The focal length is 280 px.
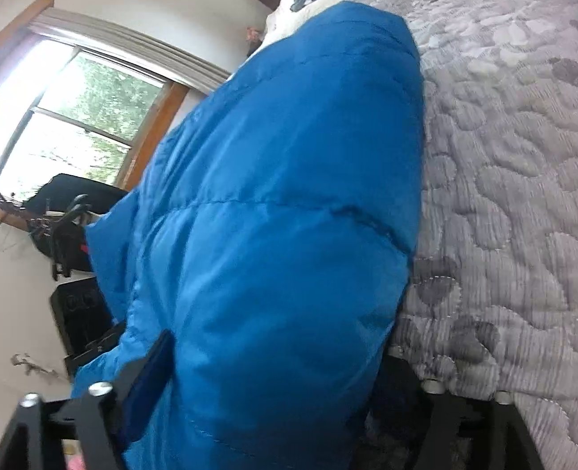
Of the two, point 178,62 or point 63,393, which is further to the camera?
point 178,62

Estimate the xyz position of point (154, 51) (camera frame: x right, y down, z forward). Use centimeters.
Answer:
(-100.7, -149.2, 162.6)

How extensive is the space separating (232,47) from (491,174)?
290.3 centimetres

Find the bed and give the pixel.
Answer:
(534, 178)

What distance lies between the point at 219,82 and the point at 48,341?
227.1cm

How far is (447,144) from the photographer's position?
12.8 centimetres

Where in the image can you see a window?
(57,120)

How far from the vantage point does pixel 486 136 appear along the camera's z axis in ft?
0.36

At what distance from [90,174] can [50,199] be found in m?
0.56

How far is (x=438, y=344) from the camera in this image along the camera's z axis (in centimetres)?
9.6

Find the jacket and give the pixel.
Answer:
[289,223]

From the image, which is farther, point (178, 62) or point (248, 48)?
point (248, 48)

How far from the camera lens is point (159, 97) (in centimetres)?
188.4

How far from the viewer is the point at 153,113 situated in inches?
72.19

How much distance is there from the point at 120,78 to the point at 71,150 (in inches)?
30.48

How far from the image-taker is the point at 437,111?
5.43 inches

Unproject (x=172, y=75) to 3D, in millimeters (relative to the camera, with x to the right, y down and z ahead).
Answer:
(-886, -1295, 1774)

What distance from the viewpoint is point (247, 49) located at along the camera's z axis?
2366mm

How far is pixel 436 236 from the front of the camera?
0.12 m

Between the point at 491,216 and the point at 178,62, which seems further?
the point at 178,62
